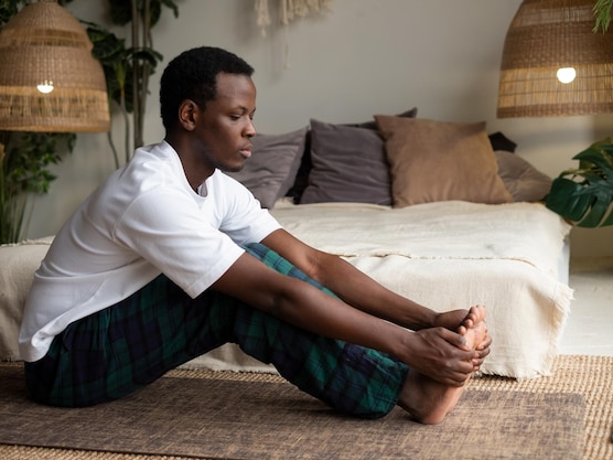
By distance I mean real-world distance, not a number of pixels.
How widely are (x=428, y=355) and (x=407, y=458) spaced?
221 millimetres

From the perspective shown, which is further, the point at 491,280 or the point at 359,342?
the point at 491,280

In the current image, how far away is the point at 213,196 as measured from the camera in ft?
8.31

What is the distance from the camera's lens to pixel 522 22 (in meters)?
4.43

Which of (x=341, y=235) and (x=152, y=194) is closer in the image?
(x=152, y=194)

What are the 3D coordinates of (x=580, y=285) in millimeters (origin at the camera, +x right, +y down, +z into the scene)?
(1154, 232, 4243)

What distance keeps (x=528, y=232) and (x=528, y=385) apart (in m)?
0.87

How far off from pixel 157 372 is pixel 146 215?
42cm

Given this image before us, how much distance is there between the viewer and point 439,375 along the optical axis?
218 centimetres

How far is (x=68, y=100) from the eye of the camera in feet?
15.3

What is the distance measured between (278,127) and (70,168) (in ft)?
4.13

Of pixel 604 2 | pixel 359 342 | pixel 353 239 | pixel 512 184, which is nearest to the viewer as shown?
pixel 359 342

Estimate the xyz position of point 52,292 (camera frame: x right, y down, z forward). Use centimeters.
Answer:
(-61, 15, 241)

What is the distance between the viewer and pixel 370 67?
5150mm

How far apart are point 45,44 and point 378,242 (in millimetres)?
2100

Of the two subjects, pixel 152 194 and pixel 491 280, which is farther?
pixel 491 280

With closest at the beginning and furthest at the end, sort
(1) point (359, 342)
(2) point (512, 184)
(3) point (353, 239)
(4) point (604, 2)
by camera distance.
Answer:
(1) point (359, 342), (4) point (604, 2), (3) point (353, 239), (2) point (512, 184)

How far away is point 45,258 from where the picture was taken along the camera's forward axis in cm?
248

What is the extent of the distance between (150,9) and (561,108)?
7.38ft

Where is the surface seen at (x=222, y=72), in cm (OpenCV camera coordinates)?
(-20, -37, 236)

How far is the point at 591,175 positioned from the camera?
13.9 feet

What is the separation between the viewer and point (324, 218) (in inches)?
158

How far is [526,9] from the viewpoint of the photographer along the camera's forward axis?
174 inches
